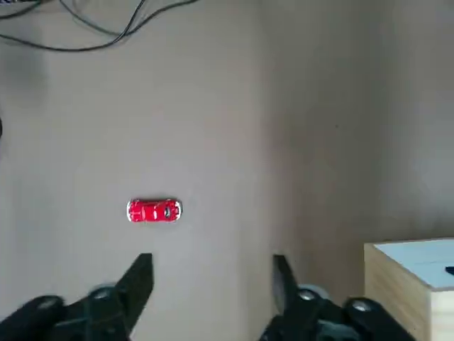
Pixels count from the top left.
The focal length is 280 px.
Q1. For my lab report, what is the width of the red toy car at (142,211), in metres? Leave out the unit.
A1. 0.042

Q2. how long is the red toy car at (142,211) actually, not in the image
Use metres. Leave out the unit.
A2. 0.118

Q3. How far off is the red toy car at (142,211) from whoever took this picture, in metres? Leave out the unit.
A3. 0.586

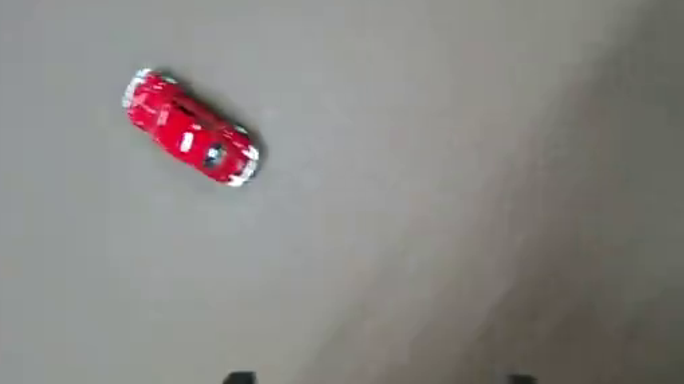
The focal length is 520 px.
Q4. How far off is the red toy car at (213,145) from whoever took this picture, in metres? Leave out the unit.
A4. 0.401

